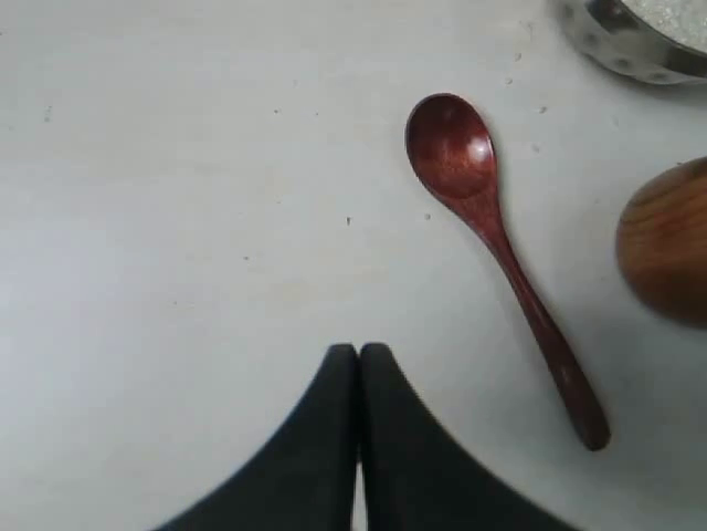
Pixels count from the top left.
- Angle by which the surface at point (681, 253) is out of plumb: 7 deg
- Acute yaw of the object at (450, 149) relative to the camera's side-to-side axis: 58 deg
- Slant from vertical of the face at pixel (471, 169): 83 deg
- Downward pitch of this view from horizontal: 79 deg
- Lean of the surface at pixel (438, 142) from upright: 74 deg
